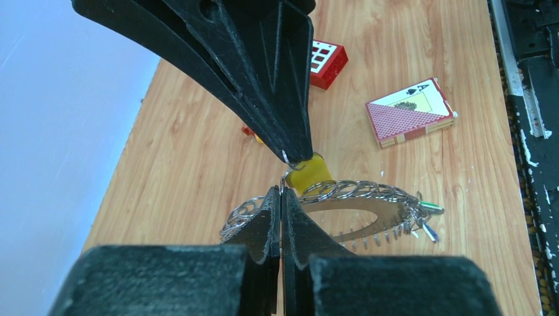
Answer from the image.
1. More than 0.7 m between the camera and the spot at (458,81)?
Nope.
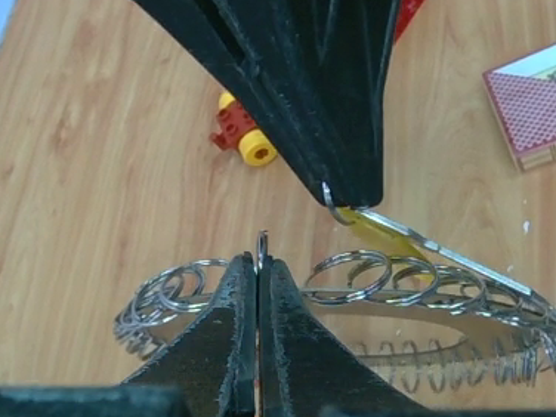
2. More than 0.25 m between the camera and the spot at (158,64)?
Yep.
